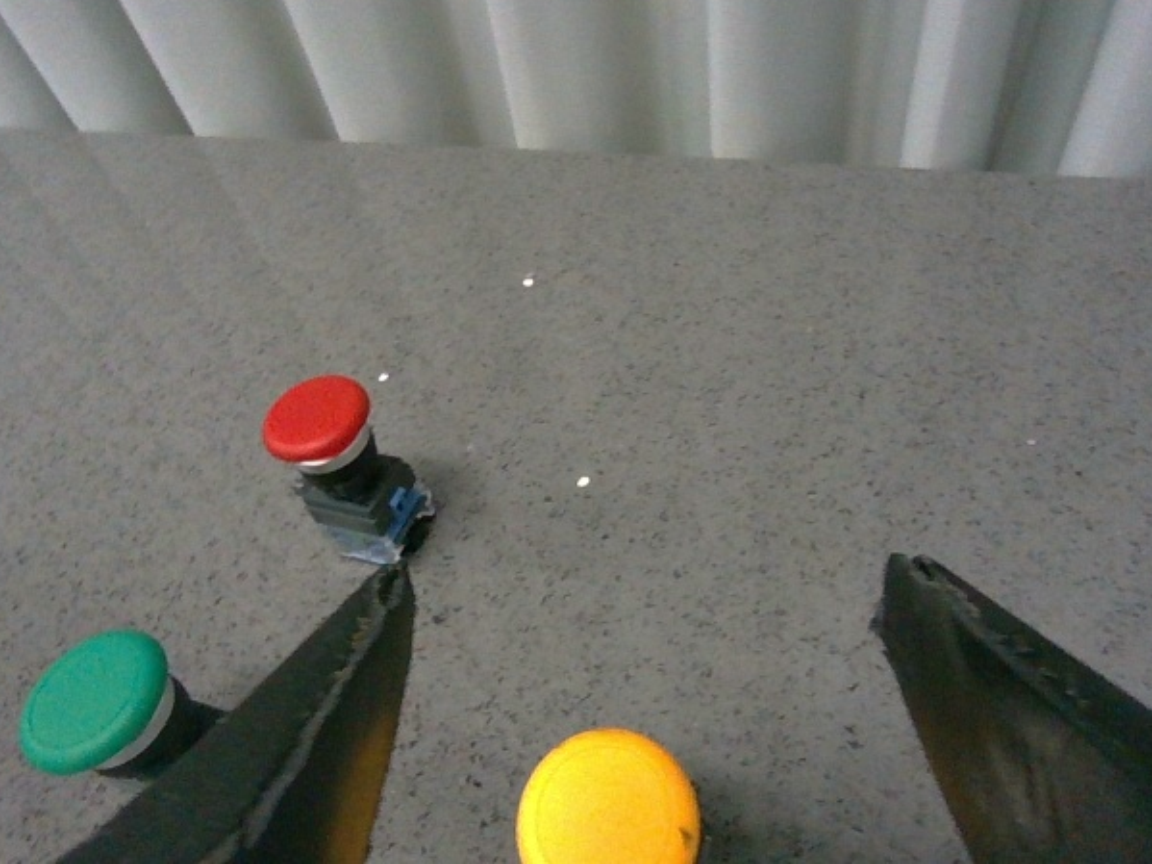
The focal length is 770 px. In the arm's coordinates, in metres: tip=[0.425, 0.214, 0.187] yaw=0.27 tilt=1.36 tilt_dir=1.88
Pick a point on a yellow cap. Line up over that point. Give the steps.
Yellow cap: at (608, 797)
Where the gripper would land: (679, 820)
Offset right in the image ≈ -0.014 m
Offset up in the image ≈ 0.006 m
Image right, in the arm's axes = (cos(yaw), sin(yaw)) = (cos(0.27), sin(0.27)) = (0.964, 0.267)
Image up, in the arm's axes = (-sin(yaw), cos(yaw)) = (-0.267, 0.964)
Move = offset right × image right + offset up × image up = -0.014 × (0.964, 0.267) + 0.006 × (-0.267, 0.964) = (-0.015, 0.002) m
New position = tip + move = (0.425, 0.214) + (-0.015, 0.002) = (0.410, 0.216) m
Length of the move = √((-0.015)² + 0.002²) = 0.015 m
Lined up to begin with (within 0.02 m)? 0.015 < 0.02, so yes
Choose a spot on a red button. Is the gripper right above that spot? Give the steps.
Red button: at (318, 416)
Where the gripper would land: (679, 820)
Offset right in the image ≈ -0.107 m
Offset up in the image ≈ 0.133 m
Image right, in the arm's axes = (cos(yaw), sin(yaw)) = (cos(0.27), sin(0.27)) = (0.964, 0.267)
Image up, in the arm's axes = (-sin(yaw), cos(yaw)) = (-0.267, 0.964)
Move = offset right × image right + offset up × image up = -0.107 × (0.964, 0.267) + 0.133 × (-0.267, 0.964) = (-0.139, 0.100) m
New position = tip + move = (0.425, 0.214) + (-0.139, 0.100) = (0.286, 0.314) m
Length of the move = √((-0.139)² + 0.100²) = 0.171 m
Lined up (within 0.02 m)? 0.171 ≥ 0.02, so no
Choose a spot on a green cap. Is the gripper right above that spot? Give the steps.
Green cap: at (95, 699)
Where the gripper would land: (679, 820)
Offset right in the image ≈ -0.148 m
Offset up in the image ≈ 0.037 m
Image right, in the arm's axes = (cos(yaw), sin(yaw)) = (cos(0.27), sin(0.27)) = (0.964, 0.267)
Image up, in the arm's axes = (-sin(yaw), cos(yaw)) = (-0.267, 0.964)
Move = offset right × image right + offset up × image up = -0.148 × (0.964, 0.267) + 0.037 × (-0.267, 0.964) = (-0.153, -0.004) m
New position = tip + move = (0.425, 0.214) + (-0.153, -0.004) = (0.272, 0.210) m
Length of the move = √((-0.153)² + (-0.004)²) = 0.153 m
Lined up (within 0.02 m)? 0.153 ≥ 0.02, so no
